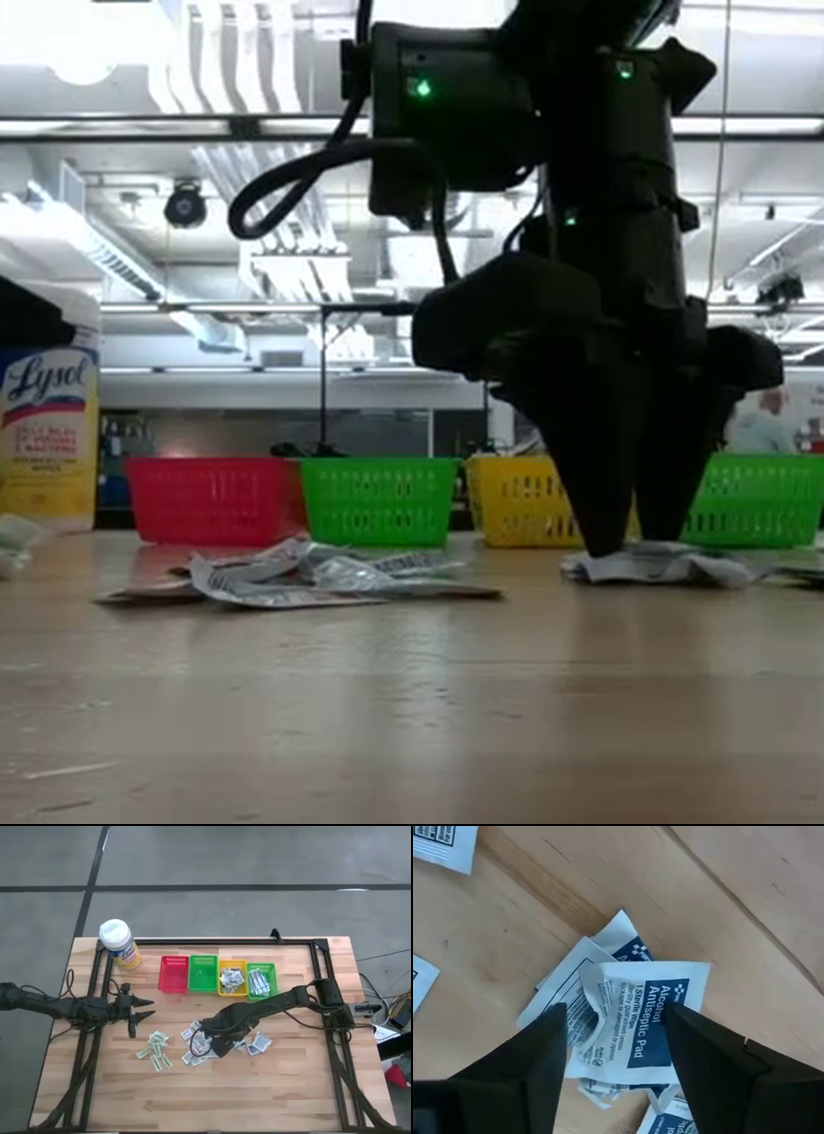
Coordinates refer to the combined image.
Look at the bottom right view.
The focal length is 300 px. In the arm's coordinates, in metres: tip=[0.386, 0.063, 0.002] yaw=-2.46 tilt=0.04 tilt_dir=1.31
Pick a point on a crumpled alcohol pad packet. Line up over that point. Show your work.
Crumpled alcohol pad packet: pixel (615, 1003)
Where the gripper would land: (624, 1020)
Offset right in the image ≈ -0.003 m
Offset up in the image ≈ 0.009 m
Image right, in the arm's axes = (cos(yaw), sin(yaw)) = (cos(-2.46), sin(-2.46)) = (-0.777, -0.630)
Image up, in the arm's axes = (-sin(yaw), cos(yaw)) = (0.630, -0.777)
Move = offset right × image right + offset up × image up = -0.003 × (-0.777, -0.630) + 0.009 × (0.630, -0.777) = (0.008, -0.005) m
Target = tip + move = (0.386, 0.063) + (0.008, -0.005) = (0.394, 0.058) m
Distance to move = √(0.008² + (-0.005)²) = 0.009 m
Lined up before the move (within 0.02 m)? 0.009 < 0.02, so yes
